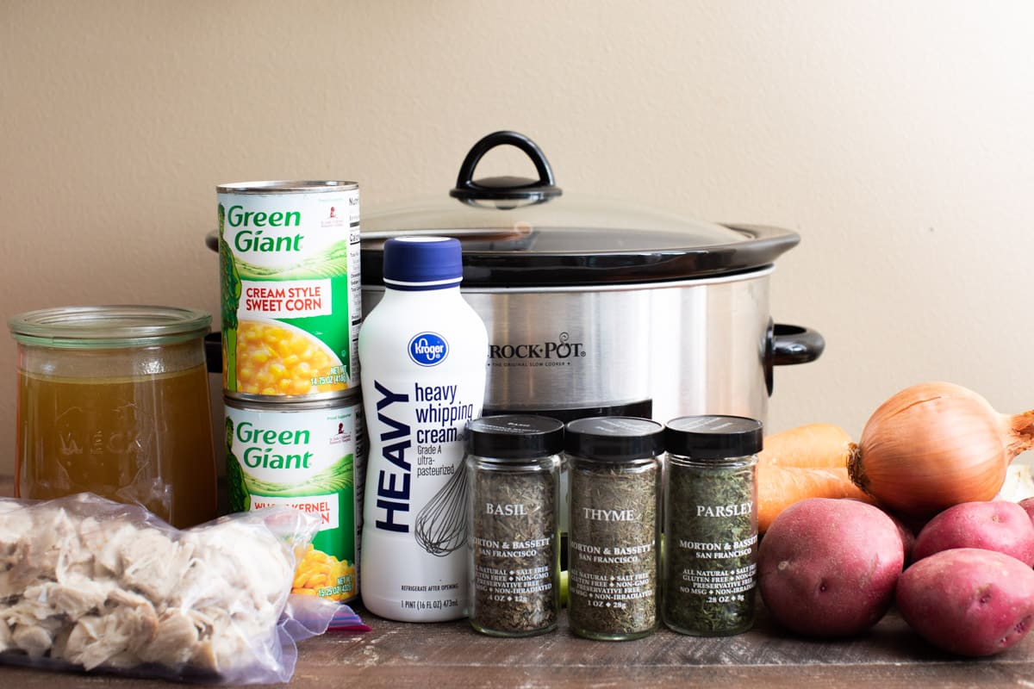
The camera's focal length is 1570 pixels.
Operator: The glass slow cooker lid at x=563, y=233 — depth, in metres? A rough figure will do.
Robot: 0.95 metres
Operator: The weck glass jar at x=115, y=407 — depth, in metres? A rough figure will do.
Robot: 0.88 metres
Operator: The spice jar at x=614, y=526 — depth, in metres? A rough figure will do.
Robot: 0.81 metres
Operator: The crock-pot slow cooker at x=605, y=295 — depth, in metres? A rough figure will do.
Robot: 0.89 metres
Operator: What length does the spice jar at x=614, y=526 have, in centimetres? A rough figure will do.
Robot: 12 centimetres
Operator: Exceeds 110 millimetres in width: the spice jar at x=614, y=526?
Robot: no
